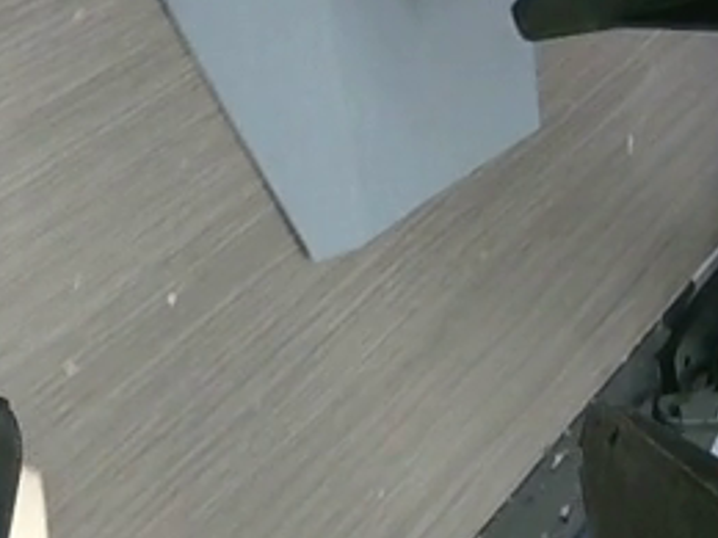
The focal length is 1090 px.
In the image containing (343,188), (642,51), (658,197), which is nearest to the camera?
(343,188)

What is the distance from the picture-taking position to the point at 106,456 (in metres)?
0.28

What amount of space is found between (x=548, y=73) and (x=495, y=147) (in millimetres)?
41

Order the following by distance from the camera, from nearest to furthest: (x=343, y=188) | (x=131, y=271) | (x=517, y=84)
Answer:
(x=131, y=271) → (x=343, y=188) → (x=517, y=84)

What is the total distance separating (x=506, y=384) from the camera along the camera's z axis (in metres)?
0.42

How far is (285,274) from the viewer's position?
1.050 feet

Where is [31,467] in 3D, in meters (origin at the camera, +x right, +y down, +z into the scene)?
(-0.080, 0.049, 0.262)

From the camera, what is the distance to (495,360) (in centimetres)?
41.5

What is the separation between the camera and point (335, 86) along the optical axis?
0.32 metres

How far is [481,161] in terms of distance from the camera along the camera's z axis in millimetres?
386

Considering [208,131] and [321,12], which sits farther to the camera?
[321,12]

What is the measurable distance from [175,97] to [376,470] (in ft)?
0.51

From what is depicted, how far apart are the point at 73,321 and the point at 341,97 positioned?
0.11 m

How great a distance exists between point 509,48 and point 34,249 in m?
0.20

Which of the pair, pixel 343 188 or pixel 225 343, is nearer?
pixel 225 343

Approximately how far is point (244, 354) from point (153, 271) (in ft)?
0.14

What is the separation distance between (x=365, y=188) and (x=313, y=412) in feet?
0.24

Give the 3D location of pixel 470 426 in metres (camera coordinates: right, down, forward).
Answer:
(0.042, 0.059, 0.411)

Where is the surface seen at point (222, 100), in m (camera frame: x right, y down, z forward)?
(-0.037, -0.045, 0.289)

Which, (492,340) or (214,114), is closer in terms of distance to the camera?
(214,114)

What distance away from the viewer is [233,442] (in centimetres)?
31.5

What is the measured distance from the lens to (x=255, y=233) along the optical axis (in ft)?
1.01

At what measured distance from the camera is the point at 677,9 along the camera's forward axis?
0.29 metres
